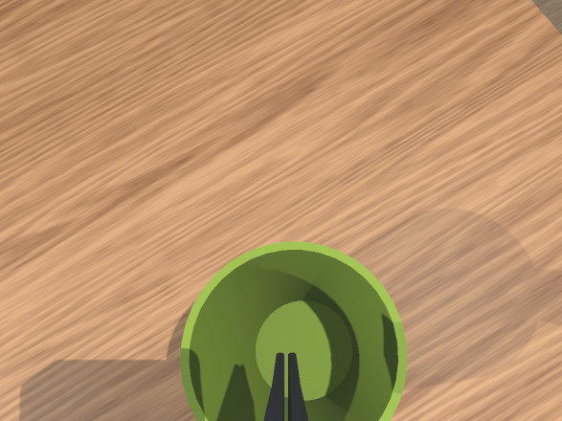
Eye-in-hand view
For alignment with the cup, the direction of travel is right.
Seen from the wrist camera, the surface at <153, 51> sits off the gripper axis vertically, at 107 mm up.
For the fingers to line up with the surface at <153, 51>, the hand should shift 78 mm to the left.
Getting the fingertips onto the surface at <556, 142> requires moving 147 mm to the right, 57 mm up and 131 mm forward.
Relative to the end effector, the surface at <187, 391> falls on the left.
